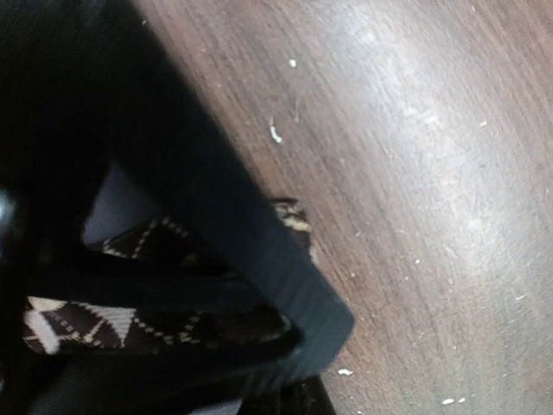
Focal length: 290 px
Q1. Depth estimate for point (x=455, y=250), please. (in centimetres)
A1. 8.3

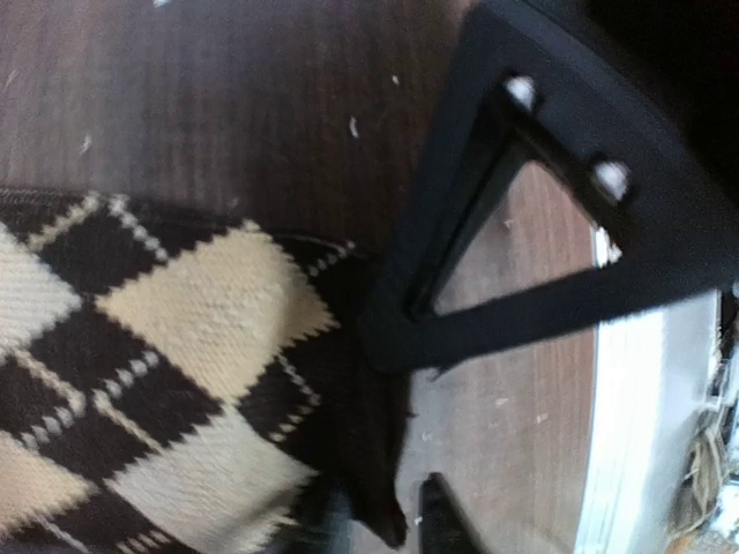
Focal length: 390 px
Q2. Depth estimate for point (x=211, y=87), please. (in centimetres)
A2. 7.5

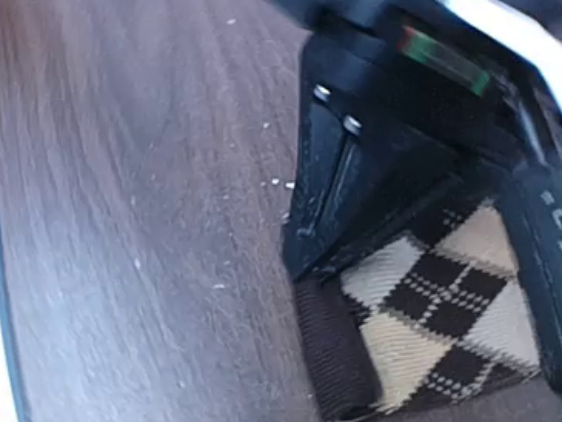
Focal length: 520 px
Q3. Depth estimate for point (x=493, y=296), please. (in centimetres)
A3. 19.2

